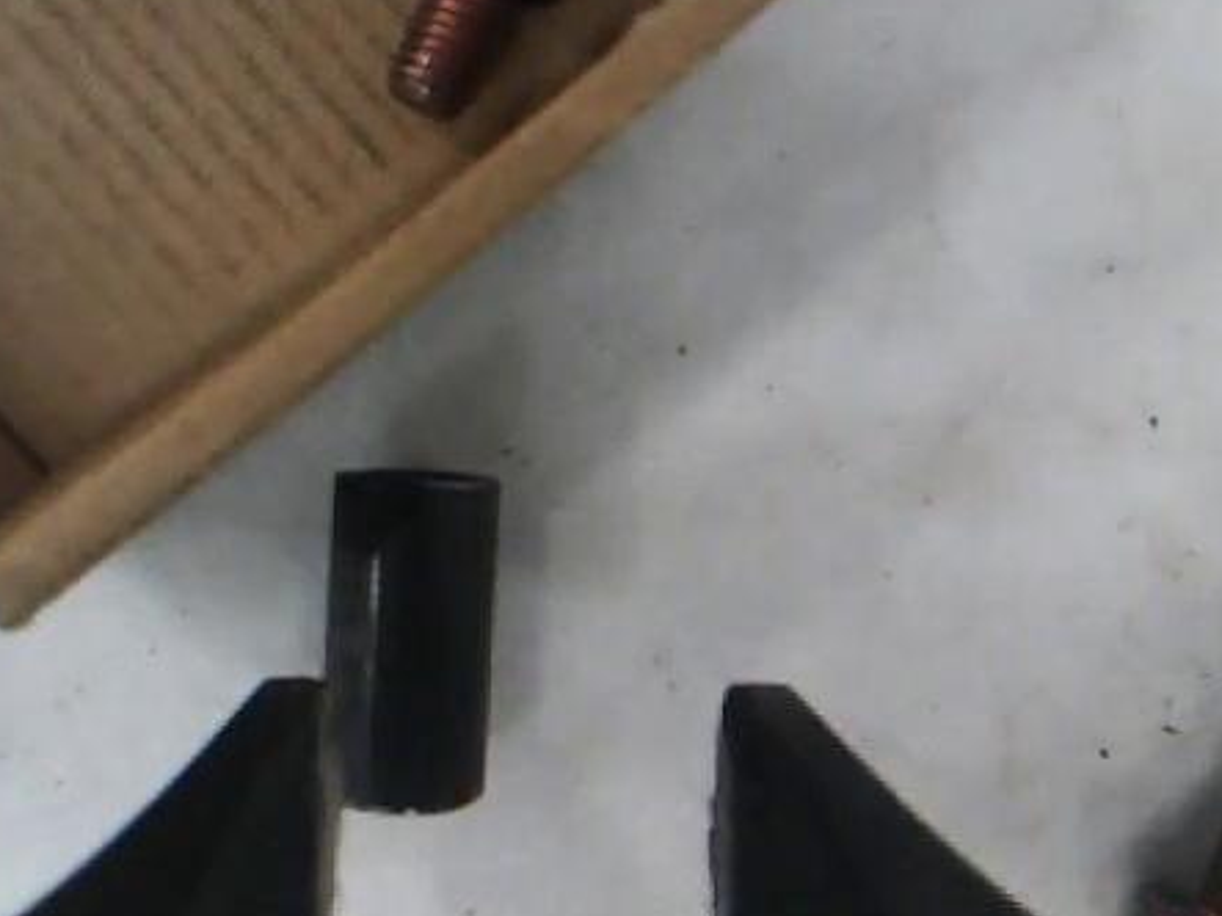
The maximum extent of the black cylindrical sleeve is roughly 0.03 m.
The camera sees the black cylindrical sleeve at a depth of 0.14 m.
The distance from the camera to the corrugated cardboard box comes out to 0.15 m.
